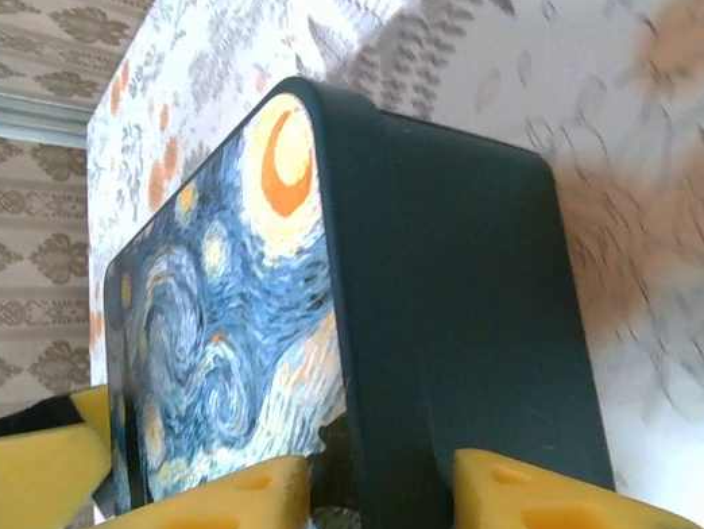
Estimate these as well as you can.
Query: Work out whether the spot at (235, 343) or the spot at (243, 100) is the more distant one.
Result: the spot at (243, 100)
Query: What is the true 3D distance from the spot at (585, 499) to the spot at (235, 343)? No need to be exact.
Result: 3 inches
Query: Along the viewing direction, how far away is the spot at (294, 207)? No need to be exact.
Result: 4 inches
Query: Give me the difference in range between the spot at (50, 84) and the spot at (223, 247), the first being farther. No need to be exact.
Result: 21 inches
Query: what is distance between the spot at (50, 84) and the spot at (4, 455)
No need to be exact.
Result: 25 inches
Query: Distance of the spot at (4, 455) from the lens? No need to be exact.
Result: 5 inches
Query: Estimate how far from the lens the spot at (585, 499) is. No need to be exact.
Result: 3 inches
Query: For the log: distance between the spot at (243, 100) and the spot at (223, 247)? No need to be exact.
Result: 8 inches
